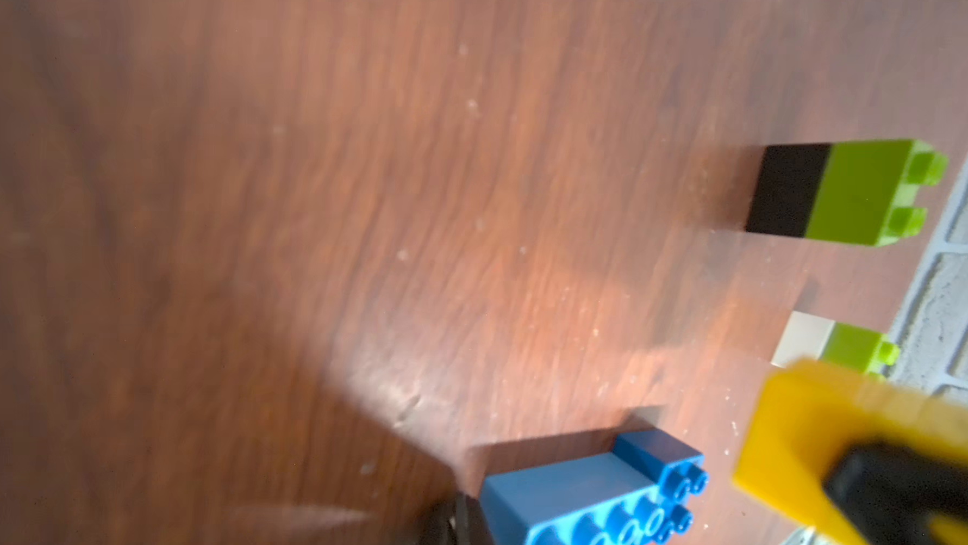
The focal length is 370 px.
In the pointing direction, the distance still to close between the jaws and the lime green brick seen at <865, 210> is 5.8 cm.
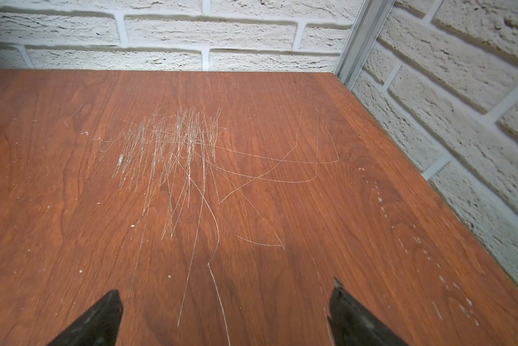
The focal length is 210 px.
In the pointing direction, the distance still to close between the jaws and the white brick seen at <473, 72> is 19.6 cm.
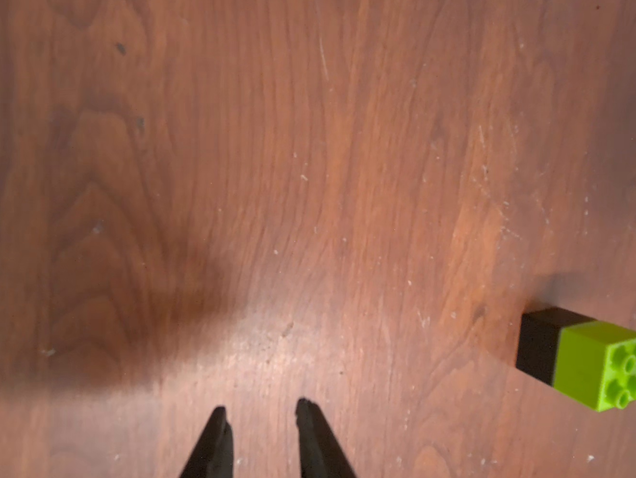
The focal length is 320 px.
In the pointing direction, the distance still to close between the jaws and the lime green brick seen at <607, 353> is 4.6 cm.
